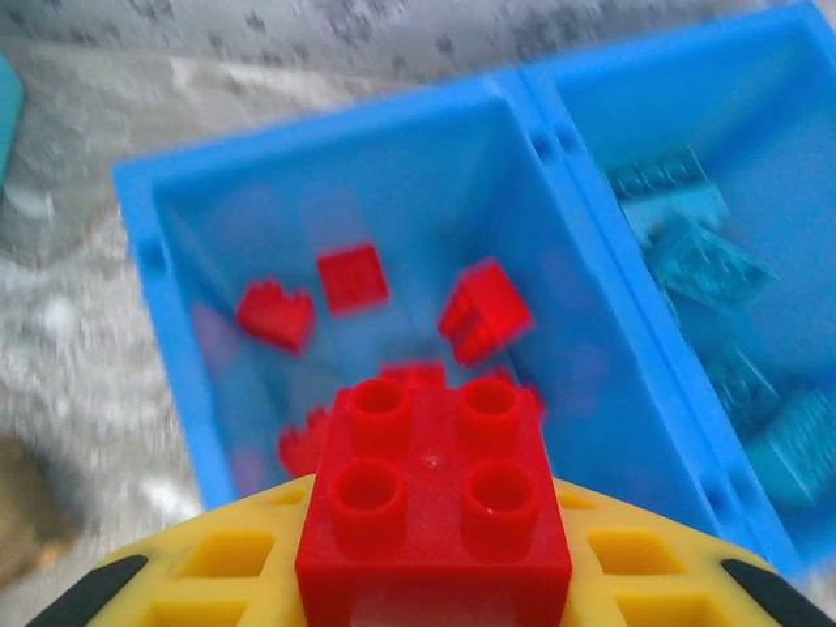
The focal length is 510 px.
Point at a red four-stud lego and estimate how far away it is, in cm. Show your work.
Location: (434, 503)
Endpoints: (311, 500), (557, 500)
Size in the image = 557 - 311 = 246 px
Real size ≈ 3.0 cm
Distance from the camera = focal length × real size / size in the image = 510 × 3.0 / 246 = 6.2 cm
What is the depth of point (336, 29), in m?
0.31
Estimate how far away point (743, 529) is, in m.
0.16
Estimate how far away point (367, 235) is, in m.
0.26
